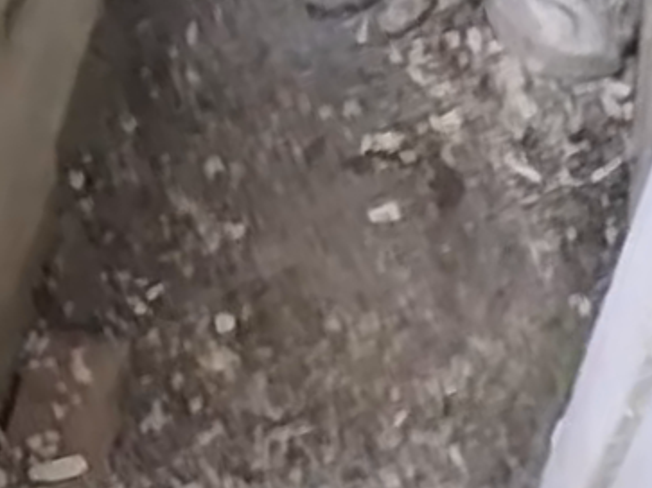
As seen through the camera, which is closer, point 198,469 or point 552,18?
point 198,469

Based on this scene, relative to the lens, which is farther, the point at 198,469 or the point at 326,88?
the point at 326,88

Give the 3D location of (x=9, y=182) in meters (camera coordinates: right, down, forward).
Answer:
(-0.210, -0.041, 0.927)

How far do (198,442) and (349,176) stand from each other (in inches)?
10.04

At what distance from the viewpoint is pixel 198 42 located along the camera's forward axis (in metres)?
1.14

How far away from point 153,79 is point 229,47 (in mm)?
68

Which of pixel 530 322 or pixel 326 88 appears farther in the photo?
pixel 326 88

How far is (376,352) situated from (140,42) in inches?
12.89

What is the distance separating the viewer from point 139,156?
1.11m

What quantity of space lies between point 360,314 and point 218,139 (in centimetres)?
20.9

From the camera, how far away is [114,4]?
43.63 inches

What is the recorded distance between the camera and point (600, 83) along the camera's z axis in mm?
1066

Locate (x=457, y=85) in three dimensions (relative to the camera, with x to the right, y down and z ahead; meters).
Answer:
(0.109, -0.132, 1.119)

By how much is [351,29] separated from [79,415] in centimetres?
41.2

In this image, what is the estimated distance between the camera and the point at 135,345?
1.02m

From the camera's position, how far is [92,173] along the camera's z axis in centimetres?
107.4

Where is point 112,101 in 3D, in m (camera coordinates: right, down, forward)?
(-0.171, -0.115, 1.113)

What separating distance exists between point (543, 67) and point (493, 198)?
11.3cm

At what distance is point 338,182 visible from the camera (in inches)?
43.06

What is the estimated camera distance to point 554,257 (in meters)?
1.03

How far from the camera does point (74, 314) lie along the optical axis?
3.410 feet
